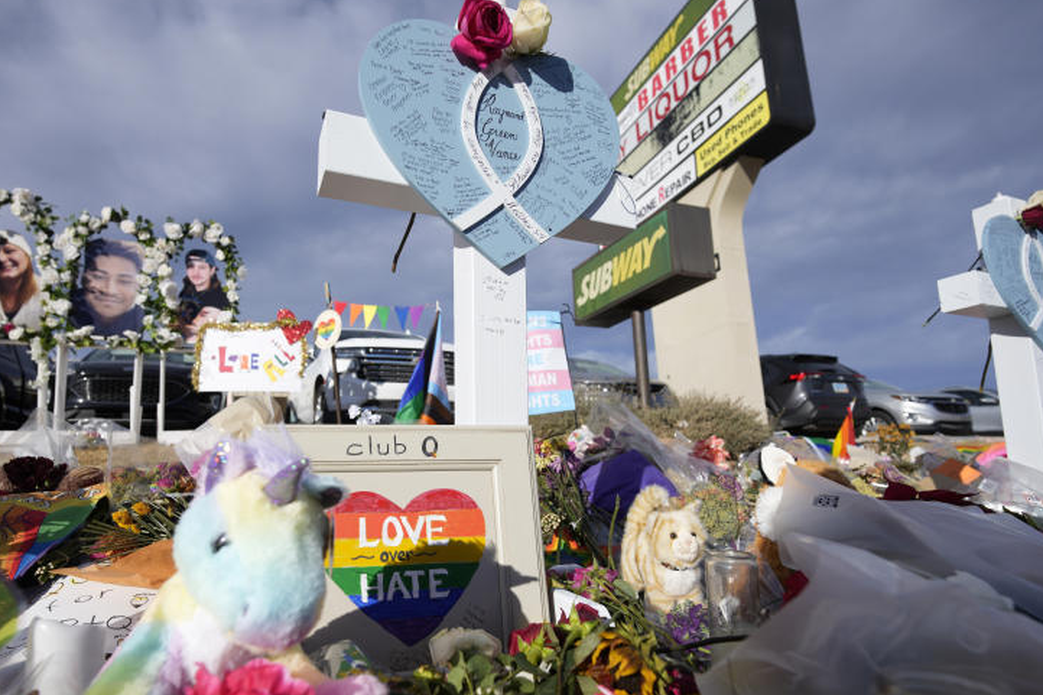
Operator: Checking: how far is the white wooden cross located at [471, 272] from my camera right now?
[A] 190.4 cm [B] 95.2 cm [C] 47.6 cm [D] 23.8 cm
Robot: B
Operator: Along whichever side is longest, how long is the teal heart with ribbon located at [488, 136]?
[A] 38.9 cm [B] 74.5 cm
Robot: A
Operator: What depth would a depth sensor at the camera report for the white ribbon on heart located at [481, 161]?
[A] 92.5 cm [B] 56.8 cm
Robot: A
